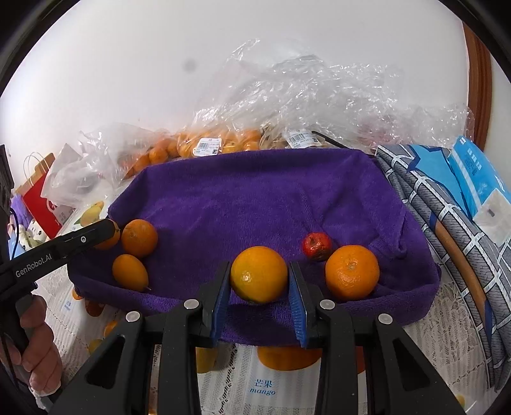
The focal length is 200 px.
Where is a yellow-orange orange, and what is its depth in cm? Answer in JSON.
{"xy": [259, 275], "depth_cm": 9.9}
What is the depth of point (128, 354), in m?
0.042
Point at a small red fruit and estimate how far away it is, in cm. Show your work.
Pixel: (317, 246)
Edges: (301, 246), (332, 246)
Size in pixels = 332 − 301 = 31 px
Physical size ≈ 2.4 cm
Distance from the camera = focal length × physical size / size in pixels = 200 × 2.4 / 31 = 15.5 cm
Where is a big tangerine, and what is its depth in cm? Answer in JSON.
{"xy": [352, 272], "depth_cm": 11.5}
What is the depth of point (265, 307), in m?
0.104
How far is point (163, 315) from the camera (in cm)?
7.2
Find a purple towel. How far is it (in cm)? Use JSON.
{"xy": [255, 204], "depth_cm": 22.0}
